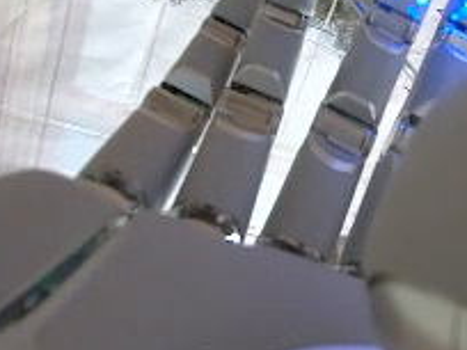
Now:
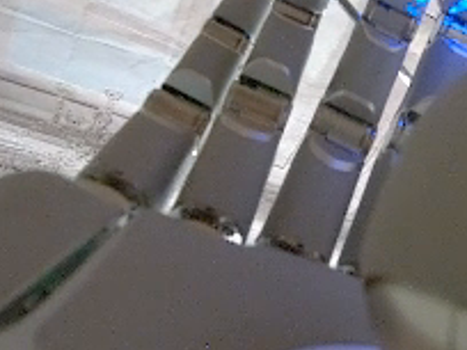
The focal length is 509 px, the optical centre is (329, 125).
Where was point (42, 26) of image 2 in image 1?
[85, 133]
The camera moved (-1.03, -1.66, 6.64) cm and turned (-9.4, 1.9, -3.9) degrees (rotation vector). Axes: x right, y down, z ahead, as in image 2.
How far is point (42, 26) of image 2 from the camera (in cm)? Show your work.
In image 1: (85, 133)
Lens distortion: small, but non-square pixels can throw off triangulation
Estimated depth: about 58.7 cm
